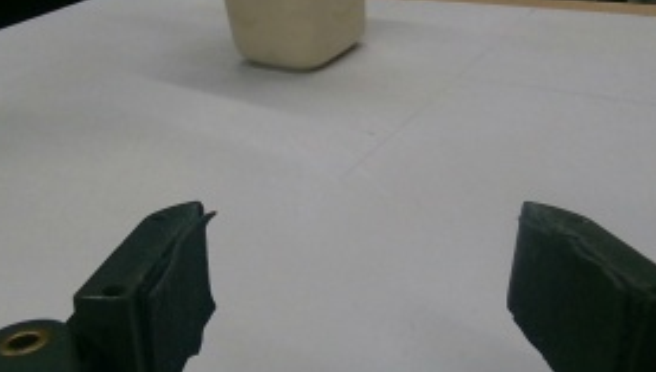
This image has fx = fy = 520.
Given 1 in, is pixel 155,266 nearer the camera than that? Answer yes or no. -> No.
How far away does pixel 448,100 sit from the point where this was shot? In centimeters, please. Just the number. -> 30.1
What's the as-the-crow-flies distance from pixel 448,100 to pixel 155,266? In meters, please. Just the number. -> 0.250
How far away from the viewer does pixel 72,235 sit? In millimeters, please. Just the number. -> 230
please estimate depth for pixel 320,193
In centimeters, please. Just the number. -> 23.7
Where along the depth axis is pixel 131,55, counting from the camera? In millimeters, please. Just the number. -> 437
